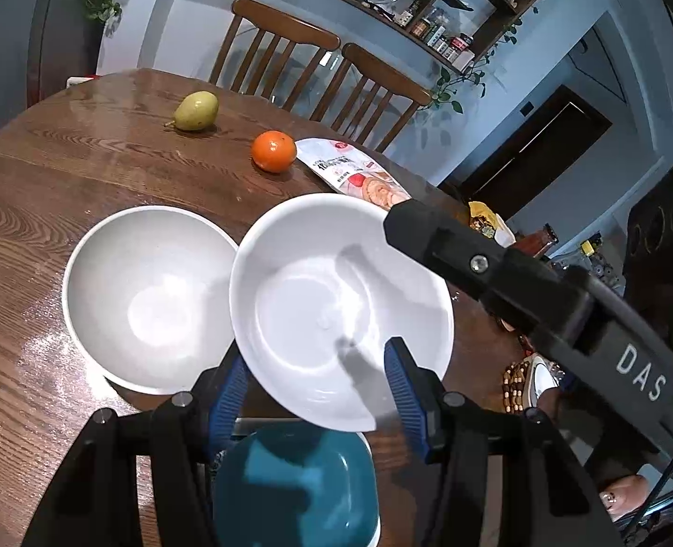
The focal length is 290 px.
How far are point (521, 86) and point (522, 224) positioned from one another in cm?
181.9

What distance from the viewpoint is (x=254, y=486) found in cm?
16.4

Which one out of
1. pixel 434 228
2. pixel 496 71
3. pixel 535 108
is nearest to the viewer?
pixel 434 228

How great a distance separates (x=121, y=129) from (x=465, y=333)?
58.9 centimetres

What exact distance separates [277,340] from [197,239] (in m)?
0.119

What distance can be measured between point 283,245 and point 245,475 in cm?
16.6

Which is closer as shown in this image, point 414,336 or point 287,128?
point 414,336

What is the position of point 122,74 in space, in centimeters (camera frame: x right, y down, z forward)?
(-38.2, -36.0, 31.6)

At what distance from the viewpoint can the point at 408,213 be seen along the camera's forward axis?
9.3 centimetres

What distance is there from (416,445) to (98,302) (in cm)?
21.5

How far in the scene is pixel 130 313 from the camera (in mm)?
186

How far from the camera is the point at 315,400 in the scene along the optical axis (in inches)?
5.07

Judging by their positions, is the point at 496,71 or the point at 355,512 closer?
the point at 355,512

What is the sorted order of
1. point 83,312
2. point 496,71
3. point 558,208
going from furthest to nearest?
1. point 558,208
2. point 496,71
3. point 83,312

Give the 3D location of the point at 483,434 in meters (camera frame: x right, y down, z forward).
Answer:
(0.041, 0.044, 0.063)

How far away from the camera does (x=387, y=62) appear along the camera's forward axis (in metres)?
1.028

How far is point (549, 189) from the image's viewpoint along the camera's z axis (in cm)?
226.4

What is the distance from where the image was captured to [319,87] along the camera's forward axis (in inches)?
44.10

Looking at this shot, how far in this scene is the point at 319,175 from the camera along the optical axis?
40.1cm

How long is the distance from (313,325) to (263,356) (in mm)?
37

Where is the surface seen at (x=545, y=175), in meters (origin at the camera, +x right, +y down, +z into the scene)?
(2.242, -1.028, 2.354)

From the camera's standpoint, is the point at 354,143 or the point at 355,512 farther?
the point at 354,143

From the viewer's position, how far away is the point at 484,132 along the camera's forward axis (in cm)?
132.7
